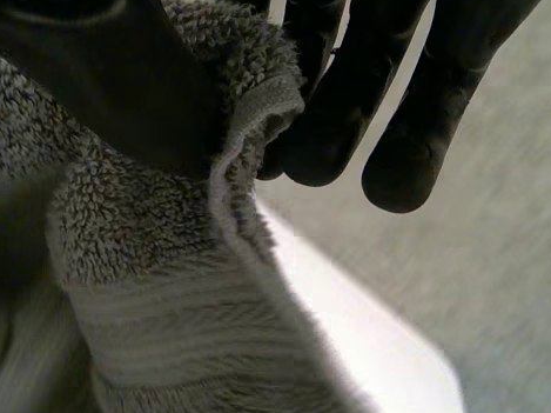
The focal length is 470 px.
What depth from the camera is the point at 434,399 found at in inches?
21.06

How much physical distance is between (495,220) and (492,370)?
21.7 cm

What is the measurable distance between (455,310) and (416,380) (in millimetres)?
148

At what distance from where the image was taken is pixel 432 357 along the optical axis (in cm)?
62.6

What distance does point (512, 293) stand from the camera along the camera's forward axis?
2.041 ft

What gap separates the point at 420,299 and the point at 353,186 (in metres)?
0.19

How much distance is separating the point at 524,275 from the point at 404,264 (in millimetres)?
149

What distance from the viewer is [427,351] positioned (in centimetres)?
63.2

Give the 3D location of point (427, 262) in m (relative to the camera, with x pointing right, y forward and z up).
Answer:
(0.206, 0.642, -0.077)

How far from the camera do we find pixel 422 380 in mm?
554

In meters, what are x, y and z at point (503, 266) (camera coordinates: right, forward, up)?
(0.297, 0.617, -0.078)

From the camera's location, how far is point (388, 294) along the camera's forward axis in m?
0.67

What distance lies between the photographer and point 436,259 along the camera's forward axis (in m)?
0.64

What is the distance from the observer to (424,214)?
627 millimetres

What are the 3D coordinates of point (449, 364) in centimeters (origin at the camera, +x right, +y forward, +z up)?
(24.0, 64.8, -21.8)

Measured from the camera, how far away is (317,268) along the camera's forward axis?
62.1cm
